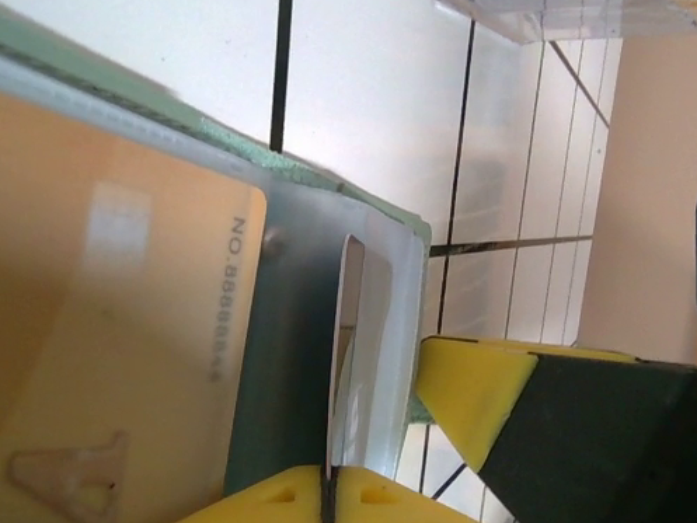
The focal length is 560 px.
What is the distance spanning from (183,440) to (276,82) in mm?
65

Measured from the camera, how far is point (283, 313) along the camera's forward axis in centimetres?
9.8

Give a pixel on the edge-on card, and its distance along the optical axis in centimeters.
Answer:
(348, 361), 11.9 centimeters

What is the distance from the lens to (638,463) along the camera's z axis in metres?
0.137

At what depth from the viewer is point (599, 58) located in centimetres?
42.0

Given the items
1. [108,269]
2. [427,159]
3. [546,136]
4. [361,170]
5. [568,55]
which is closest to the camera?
[108,269]

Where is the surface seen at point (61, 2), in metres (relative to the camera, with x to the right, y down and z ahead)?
(-0.034, -0.031, 0.066)

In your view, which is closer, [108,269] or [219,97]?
[108,269]

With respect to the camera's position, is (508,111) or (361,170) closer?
(361,170)

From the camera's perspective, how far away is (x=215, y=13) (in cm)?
8.8

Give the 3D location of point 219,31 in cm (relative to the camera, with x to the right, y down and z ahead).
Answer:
(-2.1, -3.6, 8.9)

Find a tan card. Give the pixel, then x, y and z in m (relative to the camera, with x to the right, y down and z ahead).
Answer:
(28, 347), at (-0.035, 0.009, 0.058)

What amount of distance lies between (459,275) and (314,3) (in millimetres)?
122

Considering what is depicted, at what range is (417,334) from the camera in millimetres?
158

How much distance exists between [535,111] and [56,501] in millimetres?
264

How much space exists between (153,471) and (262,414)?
25mm

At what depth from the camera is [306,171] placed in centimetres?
11.3

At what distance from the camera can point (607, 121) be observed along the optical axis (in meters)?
0.510

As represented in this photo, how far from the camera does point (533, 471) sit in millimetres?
143
